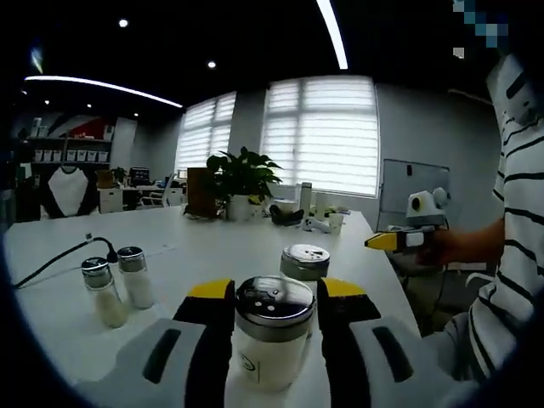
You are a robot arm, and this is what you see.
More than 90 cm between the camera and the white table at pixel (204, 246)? No
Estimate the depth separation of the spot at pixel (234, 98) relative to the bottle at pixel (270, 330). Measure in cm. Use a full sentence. Along the optical axis, the spot at pixel (234, 98) is offset behind the bottle at pixel (270, 330) by 281.9 cm.
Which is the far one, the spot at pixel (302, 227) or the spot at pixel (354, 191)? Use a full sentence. Ranking the spot at pixel (302, 227) and the spot at pixel (354, 191) by depth, the farther comes out as the spot at pixel (354, 191).
